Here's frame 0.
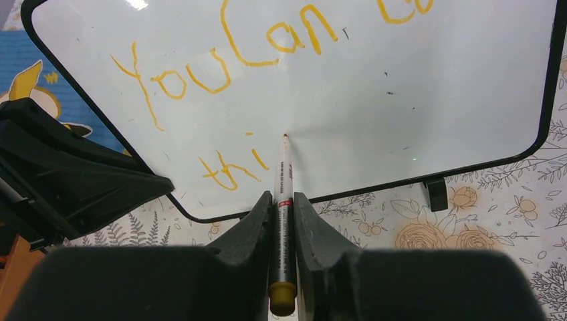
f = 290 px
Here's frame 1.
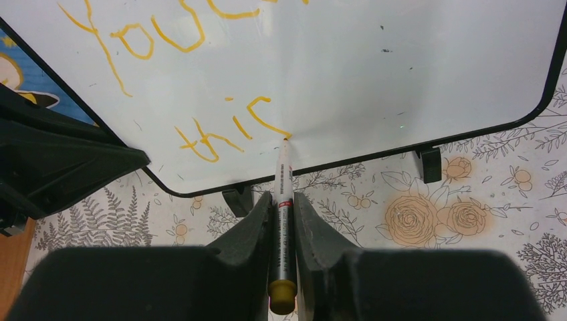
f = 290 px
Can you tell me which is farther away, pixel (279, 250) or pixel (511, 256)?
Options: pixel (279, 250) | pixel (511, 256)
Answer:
pixel (511, 256)
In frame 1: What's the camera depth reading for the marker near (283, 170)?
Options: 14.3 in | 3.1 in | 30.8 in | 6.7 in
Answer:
6.7 in
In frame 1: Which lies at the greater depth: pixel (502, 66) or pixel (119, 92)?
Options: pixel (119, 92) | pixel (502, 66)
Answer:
pixel (119, 92)
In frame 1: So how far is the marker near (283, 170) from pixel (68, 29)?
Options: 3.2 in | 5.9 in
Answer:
5.9 in
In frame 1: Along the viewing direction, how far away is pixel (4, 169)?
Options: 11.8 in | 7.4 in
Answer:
7.4 in
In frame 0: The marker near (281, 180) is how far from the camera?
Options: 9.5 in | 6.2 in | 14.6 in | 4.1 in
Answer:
6.2 in
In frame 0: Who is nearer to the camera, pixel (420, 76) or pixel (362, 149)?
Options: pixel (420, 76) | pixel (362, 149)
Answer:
pixel (420, 76)
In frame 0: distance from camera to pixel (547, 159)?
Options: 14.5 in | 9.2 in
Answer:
9.2 in
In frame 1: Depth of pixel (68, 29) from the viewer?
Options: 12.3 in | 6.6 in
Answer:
6.6 in
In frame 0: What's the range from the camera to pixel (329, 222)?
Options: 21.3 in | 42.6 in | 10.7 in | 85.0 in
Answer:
10.7 in
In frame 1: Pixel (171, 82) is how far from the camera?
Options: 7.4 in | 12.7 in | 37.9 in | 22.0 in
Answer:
7.4 in
